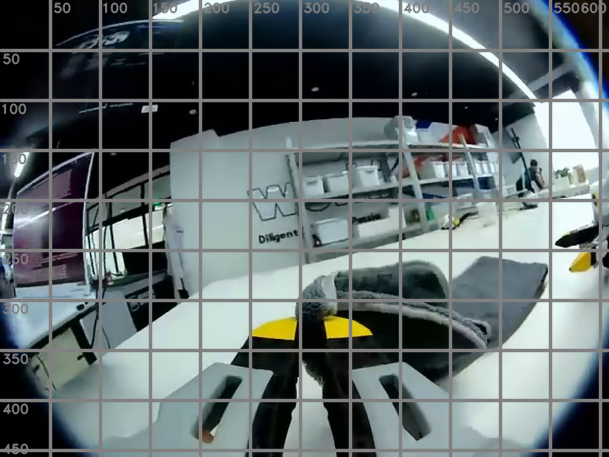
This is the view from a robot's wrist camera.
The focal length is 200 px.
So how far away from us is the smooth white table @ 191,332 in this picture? 0.35 metres
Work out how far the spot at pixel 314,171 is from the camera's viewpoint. 2.76 metres
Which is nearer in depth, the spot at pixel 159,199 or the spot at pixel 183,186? the spot at pixel 183,186
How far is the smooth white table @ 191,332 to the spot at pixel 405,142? 2.81 metres
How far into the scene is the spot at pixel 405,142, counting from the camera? 2.28 metres
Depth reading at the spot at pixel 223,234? 2.49 metres
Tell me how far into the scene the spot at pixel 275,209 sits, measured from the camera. 2.66 metres
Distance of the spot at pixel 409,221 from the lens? 2.71 metres
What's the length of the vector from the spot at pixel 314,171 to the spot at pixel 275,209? 0.75 metres
